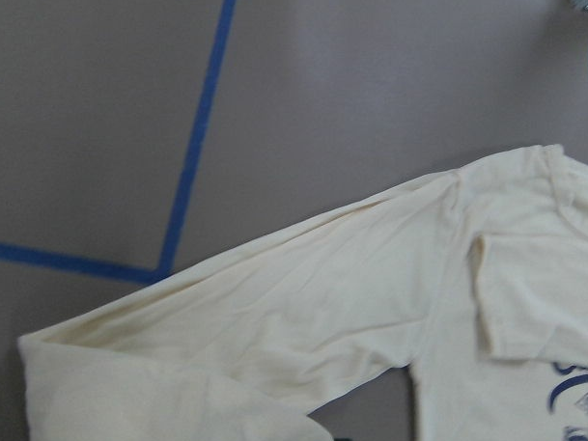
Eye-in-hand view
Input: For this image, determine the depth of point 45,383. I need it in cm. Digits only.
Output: 24.7
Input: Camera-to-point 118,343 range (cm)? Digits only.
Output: 27.9
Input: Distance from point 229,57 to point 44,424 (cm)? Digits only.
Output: 28.0
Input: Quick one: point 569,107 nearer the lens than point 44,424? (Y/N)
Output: N
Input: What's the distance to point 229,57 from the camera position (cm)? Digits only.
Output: 36.0
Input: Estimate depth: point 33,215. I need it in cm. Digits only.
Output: 28.6
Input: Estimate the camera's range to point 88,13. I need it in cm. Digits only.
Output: 33.2
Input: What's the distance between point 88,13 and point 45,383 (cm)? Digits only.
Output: 25.7
